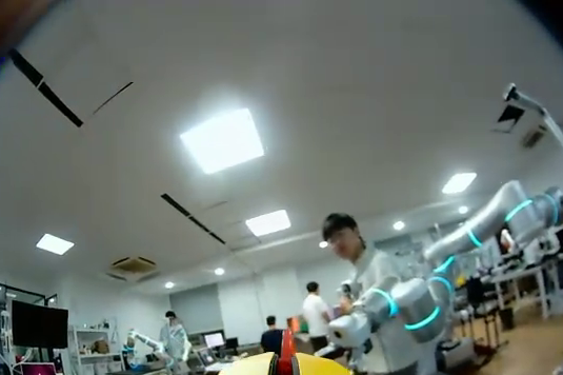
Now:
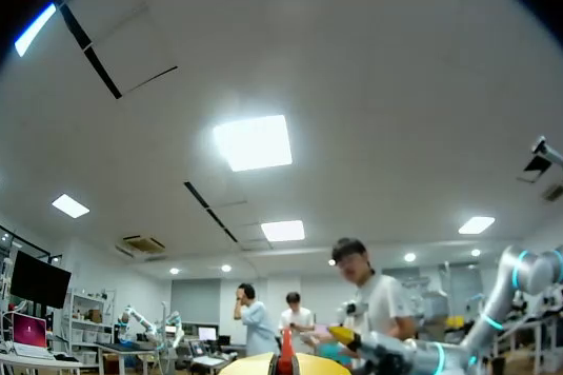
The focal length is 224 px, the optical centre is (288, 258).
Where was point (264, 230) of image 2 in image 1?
[249, 226]
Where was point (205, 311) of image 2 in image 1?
[208, 318]
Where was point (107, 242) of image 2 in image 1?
[98, 271]
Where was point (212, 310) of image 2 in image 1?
[214, 315]
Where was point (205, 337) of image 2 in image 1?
[213, 344]
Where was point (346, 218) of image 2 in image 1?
[328, 198]
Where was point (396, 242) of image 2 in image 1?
[382, 213]
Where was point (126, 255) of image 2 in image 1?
[119, 280]
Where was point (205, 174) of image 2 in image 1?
[180, 182]
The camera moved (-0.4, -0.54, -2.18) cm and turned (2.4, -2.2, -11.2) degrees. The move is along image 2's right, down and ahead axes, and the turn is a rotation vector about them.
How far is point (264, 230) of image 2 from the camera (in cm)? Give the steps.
Match in image 1: (249, 226)
Lens distortion: small
Without the rotation = (249, 226) rotated by (-2.4, 2.2, 11.2) degrees = (264, 230)
Shift in x = 264 − 264 = 0 px, too small to triangulate
Depth ≈ 342.6 cm
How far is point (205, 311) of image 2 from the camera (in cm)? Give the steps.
Match in image 1: (208, 318)
Lens distortion: too large to triangulate
Depth ≈ 553.9 cm
